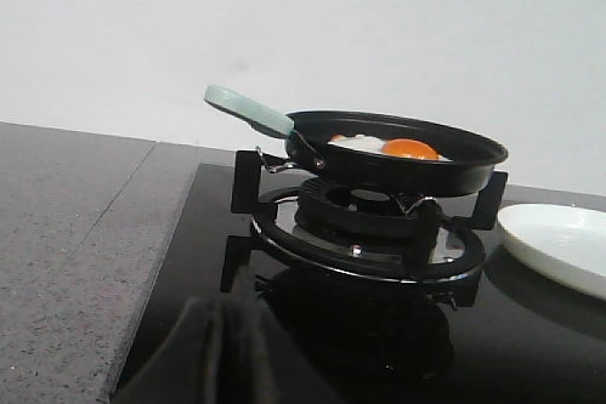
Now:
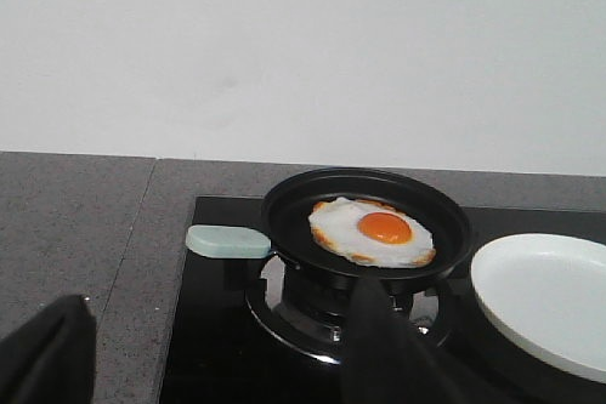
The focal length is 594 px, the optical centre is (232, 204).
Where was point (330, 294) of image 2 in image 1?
[351, 207]
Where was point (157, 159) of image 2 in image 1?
[157, 142]
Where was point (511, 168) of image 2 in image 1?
[520, 181]
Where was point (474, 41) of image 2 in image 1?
[485, 41]
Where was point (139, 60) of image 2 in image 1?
[152, 33]
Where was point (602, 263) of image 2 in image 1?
out of view
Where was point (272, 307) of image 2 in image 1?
[284, 230]
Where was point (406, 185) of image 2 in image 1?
[428, 128]
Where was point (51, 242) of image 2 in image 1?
[41, 177]
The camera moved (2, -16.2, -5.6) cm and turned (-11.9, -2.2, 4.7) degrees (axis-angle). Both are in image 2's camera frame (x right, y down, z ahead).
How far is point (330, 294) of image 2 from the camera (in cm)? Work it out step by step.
Same point in image 1: (351, 207)
Lens distortion: small
Without the rotation = (351, 207) rotated by (11.9, 2.2, -4.7) degrees = (373, 70)
Shift in y = 70 − 294 = -224 px
Pixels from centre = 70 − 204 = -134 px
Depth = (focal length × move down − pixels from centre × move ahead) ÷ shift = (594 × (-16.2) − (-134) × (-5.6)) ÷ (-224) = (-9622.8 − 750.4) ÷ (-224) = -10373.2 ÷ (-224) = 46.3 cm
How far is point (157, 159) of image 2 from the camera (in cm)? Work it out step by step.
Same point in image 1: (157, 142)
Lens distortion: small
Without the rotation = (157, 142) rotated by (11.9, 2.2, -4.7) degrees = (167, 19)
Shift in y = 19 − 159 = -140 px
Pixels from centre = 19 − 204 = -185 px
Depth = (focal length × move down − pixels from centre × move ahead) ÷ shift = (594 × (-16.2) − (-185) × (-5.6)) ÷ (-140) = (-9622.8 − 1036) ÷ (-140) = -10658.8 ÷ (-140) = 76.1 cm
